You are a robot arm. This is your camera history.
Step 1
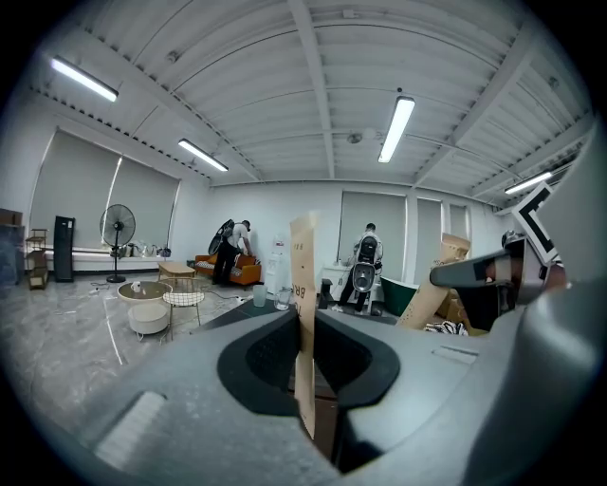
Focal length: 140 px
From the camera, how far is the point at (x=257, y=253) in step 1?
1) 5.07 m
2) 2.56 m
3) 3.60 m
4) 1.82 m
3
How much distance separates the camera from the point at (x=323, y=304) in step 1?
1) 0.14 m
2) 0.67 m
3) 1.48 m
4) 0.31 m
2
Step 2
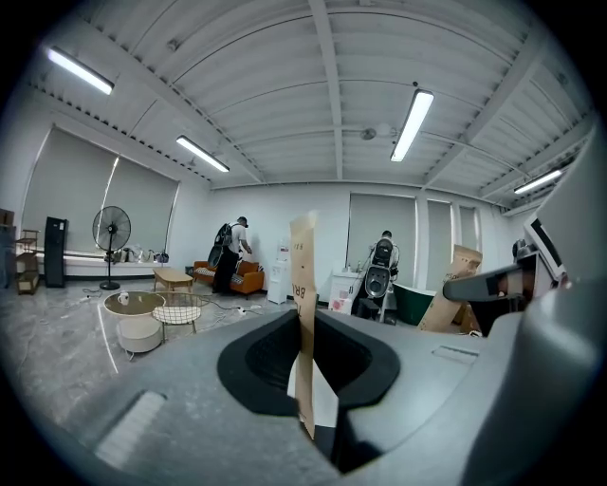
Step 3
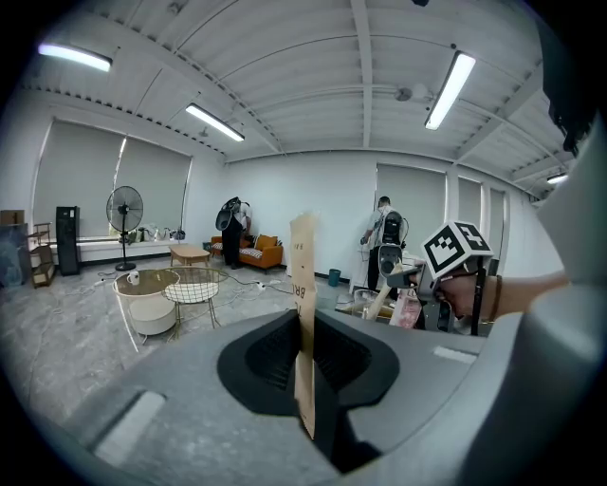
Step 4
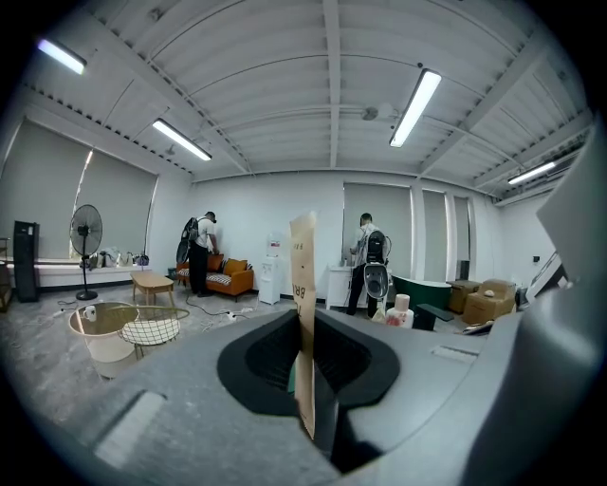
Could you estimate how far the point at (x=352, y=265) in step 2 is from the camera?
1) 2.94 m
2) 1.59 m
1
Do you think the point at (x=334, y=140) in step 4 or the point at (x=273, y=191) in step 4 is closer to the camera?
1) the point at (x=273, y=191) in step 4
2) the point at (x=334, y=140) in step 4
2
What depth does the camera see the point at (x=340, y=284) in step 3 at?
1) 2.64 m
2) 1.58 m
1
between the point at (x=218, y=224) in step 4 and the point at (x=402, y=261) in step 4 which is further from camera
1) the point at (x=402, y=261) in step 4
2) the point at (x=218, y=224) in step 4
2
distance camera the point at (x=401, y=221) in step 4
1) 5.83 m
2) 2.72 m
2
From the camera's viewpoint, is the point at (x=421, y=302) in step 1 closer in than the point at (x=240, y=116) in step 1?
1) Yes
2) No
1
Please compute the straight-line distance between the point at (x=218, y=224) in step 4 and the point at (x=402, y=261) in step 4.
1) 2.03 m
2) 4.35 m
2
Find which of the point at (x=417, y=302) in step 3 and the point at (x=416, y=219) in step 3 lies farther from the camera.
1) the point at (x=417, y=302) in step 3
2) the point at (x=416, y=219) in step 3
2
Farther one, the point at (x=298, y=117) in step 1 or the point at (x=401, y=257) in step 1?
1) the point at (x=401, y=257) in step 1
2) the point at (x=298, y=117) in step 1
1
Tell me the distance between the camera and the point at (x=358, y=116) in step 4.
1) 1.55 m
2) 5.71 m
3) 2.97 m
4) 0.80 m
1
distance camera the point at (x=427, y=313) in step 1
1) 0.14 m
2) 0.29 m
1
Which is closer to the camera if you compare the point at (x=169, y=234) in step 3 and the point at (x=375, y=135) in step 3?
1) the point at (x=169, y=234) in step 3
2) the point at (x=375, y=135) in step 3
2
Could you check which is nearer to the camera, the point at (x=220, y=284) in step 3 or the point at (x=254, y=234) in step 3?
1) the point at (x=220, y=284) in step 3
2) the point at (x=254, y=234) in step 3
1
